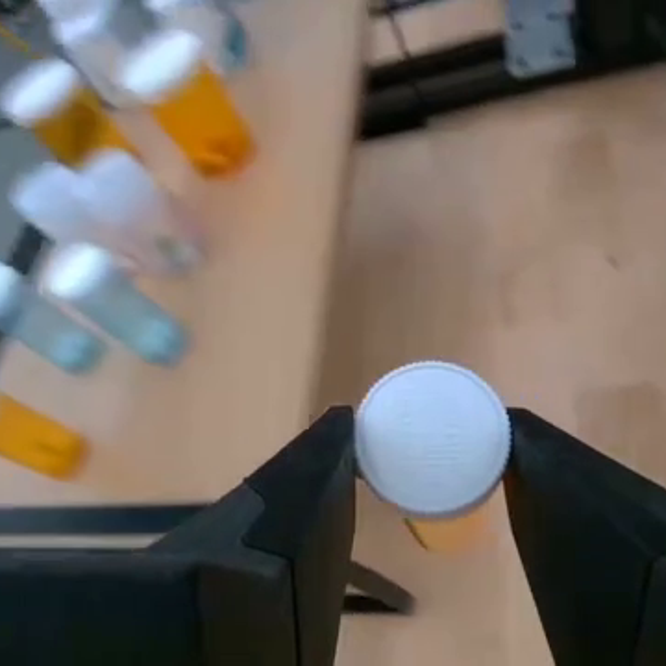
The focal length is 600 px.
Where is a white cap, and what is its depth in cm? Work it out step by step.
Position in the image: (431, 415)
Opposite edges: (432, 361), (432, 517)
Size in the image = 517 - 361 = 156 px
Real size ≈ 2.5 cm
Depth = focal length * real size / size in the image = 600 * 2.5 / 156 = 9.6 cm
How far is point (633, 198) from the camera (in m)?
0.418
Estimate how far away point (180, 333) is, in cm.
28.4
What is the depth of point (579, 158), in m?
0.453
